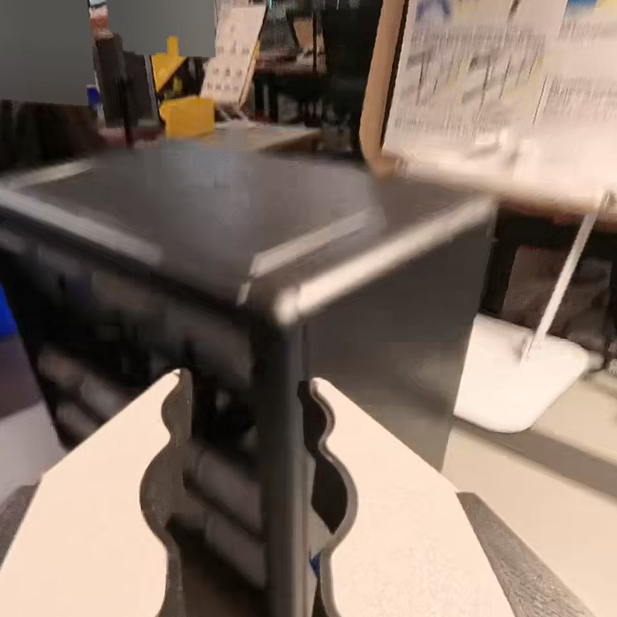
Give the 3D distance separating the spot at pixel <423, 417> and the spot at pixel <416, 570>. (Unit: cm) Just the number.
23.8
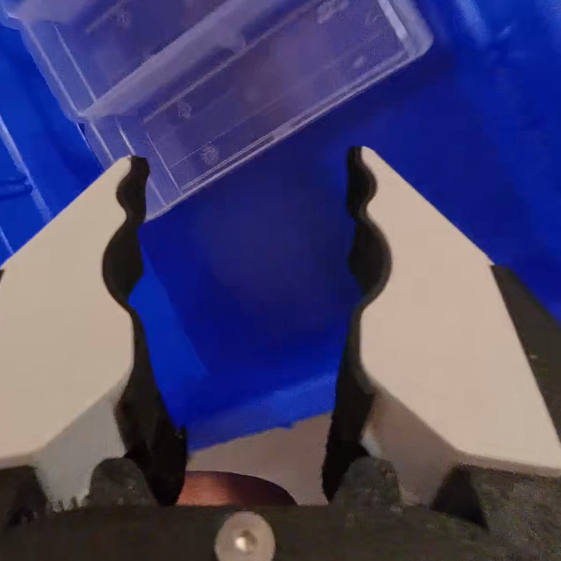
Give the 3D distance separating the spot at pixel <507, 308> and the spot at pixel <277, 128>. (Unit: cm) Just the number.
16.9
